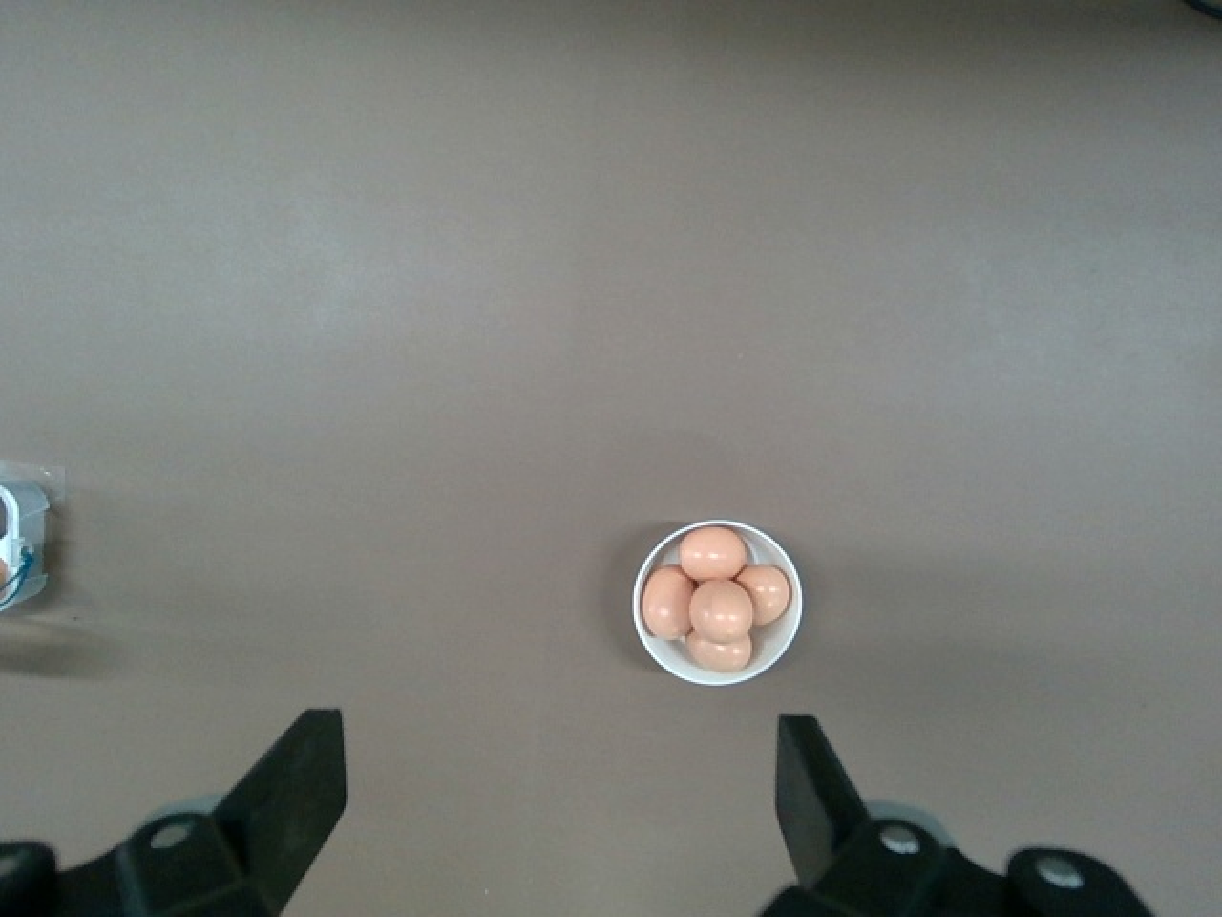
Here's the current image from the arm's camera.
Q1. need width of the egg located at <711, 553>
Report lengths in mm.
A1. 47 mm

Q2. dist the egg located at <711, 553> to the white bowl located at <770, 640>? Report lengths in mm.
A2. 82 mm

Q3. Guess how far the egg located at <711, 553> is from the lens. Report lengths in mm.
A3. 512 mm

